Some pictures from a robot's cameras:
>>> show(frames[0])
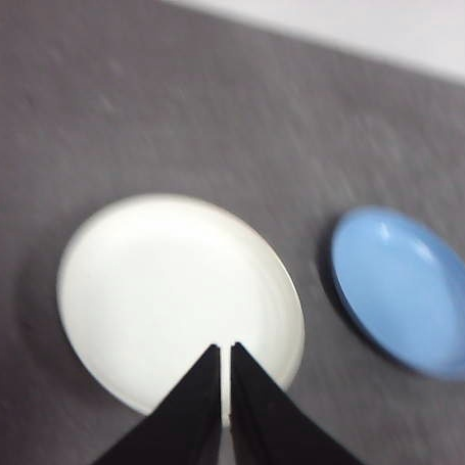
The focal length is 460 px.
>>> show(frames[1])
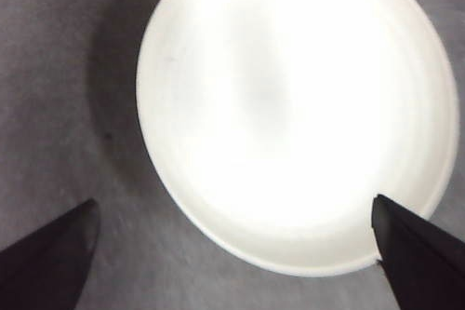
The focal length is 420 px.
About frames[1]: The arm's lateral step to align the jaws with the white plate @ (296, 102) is 3.7 cm right.
